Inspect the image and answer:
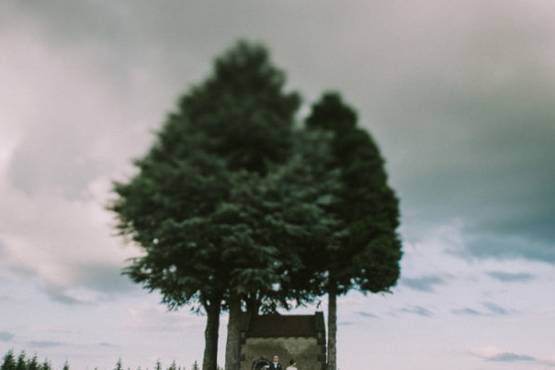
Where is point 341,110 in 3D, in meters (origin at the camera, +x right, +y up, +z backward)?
(3.38, 3.93, -24.45)

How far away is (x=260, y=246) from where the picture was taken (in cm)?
2118

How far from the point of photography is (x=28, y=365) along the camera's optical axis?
3767 centimetres

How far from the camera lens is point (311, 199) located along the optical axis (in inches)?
799

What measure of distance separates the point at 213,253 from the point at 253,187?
5.32m

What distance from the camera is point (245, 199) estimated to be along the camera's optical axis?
1986 centimetres

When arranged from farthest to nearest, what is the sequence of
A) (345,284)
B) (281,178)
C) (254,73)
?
(345,284) > (281,178) > (254,73)

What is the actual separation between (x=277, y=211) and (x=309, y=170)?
9.10 ft

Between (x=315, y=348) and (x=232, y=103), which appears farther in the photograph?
(x=315, y=348)

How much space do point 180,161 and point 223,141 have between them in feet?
7.53

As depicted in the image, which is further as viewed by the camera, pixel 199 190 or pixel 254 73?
pixel 199 190

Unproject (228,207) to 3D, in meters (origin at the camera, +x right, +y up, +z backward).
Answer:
(-2.16, -0.97, -20.02)

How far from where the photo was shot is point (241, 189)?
19289 mm

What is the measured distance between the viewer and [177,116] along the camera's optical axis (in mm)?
18376

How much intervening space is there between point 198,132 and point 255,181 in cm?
304

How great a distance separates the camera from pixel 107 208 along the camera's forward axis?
25.6 metres

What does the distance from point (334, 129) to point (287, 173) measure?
720 cm

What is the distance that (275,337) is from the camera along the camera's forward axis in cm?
2708

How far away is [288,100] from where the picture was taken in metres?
16.4

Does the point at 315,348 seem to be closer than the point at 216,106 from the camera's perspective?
No

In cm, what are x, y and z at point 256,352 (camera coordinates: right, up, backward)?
(-124, -1001, -2688)

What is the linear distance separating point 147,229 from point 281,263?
6.93 meters

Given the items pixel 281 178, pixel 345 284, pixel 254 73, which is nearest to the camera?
pixel 254 73
